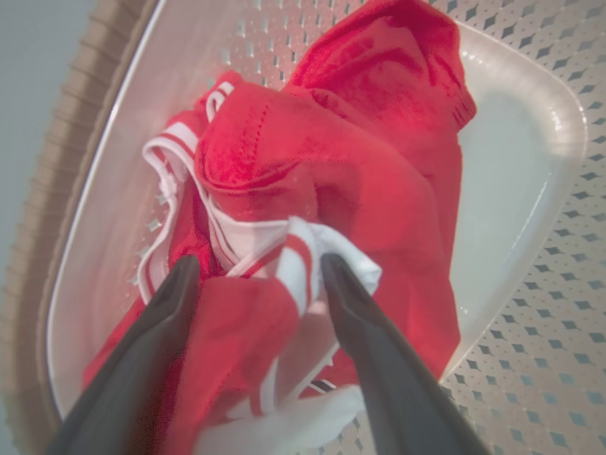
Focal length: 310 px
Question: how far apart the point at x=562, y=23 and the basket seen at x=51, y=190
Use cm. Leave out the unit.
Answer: 24.1

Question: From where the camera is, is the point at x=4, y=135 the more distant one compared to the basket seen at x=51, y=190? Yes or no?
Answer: Yes.

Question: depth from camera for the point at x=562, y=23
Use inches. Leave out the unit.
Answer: 6.4

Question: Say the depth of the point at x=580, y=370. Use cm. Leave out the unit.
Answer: 13.9

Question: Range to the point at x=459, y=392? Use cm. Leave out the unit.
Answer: 18.4

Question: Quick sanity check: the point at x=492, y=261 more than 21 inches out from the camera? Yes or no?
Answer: No.

